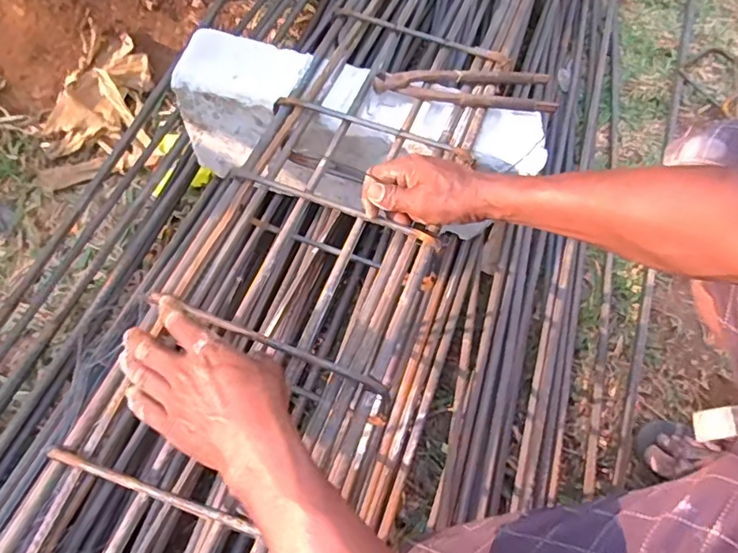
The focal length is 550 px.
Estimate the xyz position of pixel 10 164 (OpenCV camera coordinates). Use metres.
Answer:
(-0.679, -0.213, 1.056)

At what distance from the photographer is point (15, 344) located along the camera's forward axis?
89.1 centimetres

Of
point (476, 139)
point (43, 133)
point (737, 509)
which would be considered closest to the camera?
point (737, 509)

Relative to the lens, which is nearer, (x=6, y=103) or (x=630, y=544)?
(x=630, y=544)

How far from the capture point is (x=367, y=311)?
1.761ft

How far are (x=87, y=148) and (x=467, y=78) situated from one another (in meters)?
0.75

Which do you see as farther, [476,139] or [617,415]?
[617,415]

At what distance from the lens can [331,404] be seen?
0.49 metres

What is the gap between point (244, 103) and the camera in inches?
26.70

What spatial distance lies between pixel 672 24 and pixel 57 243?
134.9cm

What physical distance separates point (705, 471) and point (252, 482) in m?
0.34

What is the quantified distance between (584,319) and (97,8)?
116.2cm

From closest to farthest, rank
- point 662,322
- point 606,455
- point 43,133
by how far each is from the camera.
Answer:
point 606,455
point 662,322
point 43,133

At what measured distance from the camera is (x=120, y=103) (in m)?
1.06

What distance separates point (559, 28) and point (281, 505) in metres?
1.12

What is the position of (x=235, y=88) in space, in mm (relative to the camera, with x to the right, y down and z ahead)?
(-165, -233, 677)

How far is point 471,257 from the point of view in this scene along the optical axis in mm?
811

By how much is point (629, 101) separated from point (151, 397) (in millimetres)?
1038

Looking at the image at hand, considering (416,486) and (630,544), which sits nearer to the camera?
(630,544)

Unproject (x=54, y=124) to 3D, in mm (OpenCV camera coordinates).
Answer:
(-582, -283, 1028)

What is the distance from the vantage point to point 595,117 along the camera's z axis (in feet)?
3.40

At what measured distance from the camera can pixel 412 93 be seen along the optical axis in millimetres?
652

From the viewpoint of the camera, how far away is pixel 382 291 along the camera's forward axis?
0.54m
